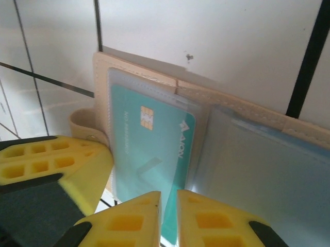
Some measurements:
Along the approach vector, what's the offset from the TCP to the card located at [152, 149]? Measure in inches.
~0.8 in
